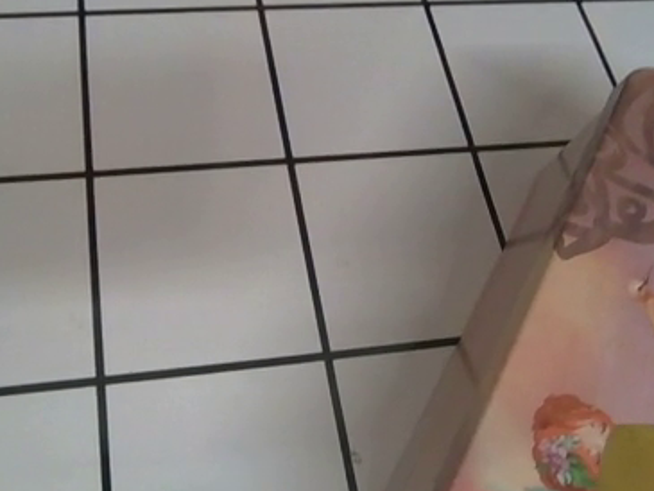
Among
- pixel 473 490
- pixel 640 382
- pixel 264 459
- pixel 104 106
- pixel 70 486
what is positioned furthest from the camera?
pixel 104 106

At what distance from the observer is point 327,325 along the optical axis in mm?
328

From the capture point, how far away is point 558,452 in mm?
238

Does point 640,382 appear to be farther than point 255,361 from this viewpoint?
No

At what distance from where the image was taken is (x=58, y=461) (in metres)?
0.28

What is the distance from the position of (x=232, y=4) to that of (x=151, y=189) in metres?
0.13

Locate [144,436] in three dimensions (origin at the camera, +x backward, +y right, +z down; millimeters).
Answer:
(-290, -76, 79)

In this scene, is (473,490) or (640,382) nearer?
(473,490)

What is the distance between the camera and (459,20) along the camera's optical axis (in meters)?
0.42

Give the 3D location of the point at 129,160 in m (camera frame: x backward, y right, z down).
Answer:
(-0.338, -0.097, -0.042)

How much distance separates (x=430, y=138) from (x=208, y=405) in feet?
0.60

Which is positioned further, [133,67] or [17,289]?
[133,67]

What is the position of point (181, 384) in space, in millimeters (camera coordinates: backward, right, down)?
(-302, -62, 59)

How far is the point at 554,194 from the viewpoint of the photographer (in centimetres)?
31.4

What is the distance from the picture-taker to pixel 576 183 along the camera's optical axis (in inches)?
11.26

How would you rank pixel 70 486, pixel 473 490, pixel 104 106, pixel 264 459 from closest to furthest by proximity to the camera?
1. pixel 473 490
2. pixel 70 486
3. pixel 264 459
4. pixel 104 106

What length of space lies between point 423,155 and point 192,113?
0.12 meters

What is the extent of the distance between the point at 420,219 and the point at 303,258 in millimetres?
64

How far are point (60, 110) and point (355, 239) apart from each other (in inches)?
6.33

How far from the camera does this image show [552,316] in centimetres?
25.6

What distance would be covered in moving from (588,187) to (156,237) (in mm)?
185

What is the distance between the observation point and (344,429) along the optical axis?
1.022 feet

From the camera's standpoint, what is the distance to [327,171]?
0.36 metres
